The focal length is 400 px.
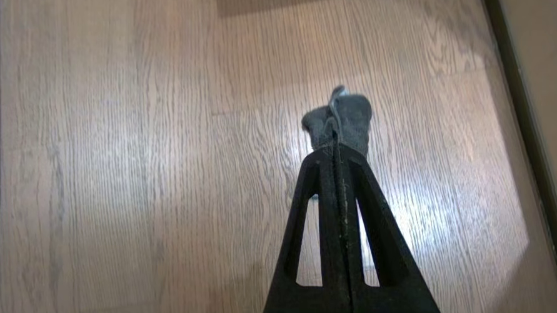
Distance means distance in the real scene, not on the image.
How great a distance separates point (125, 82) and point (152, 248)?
29.7 cm

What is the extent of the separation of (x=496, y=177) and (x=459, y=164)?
0.196ft

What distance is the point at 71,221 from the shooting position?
2.229ft

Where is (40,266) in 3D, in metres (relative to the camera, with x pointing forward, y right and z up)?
(0.668, -0.393, -0.181)

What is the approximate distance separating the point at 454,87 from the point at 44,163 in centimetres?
71.1

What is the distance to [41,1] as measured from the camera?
31.16 inches

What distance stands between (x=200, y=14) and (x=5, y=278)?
0.558m

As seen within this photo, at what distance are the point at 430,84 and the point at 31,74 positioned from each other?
71.0cm

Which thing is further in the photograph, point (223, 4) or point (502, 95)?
point (223, 4)

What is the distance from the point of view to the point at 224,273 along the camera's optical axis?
630mm

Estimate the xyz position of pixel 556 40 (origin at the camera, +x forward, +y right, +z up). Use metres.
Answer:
(0.519, 0.369, 0.155)

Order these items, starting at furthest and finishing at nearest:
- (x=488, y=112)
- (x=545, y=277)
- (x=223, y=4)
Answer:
(x=223, y=4), (x=488, y=112), (x=545, y=277)

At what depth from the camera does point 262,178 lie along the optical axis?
65.9 centimetres

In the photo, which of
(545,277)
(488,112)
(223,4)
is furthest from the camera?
(223,4)

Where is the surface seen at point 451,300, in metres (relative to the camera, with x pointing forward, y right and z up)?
(0.581, 0.257, -0.215)

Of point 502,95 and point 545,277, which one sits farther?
point 502,95

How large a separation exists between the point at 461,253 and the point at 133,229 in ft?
1.710

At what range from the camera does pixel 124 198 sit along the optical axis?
678 millimetres

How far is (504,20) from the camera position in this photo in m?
0.637

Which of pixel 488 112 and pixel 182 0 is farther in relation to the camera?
pixel 182 0

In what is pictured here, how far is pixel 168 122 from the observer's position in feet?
2.301

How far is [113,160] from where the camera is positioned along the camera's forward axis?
69.7 cm

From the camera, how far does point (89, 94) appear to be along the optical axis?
733 mm
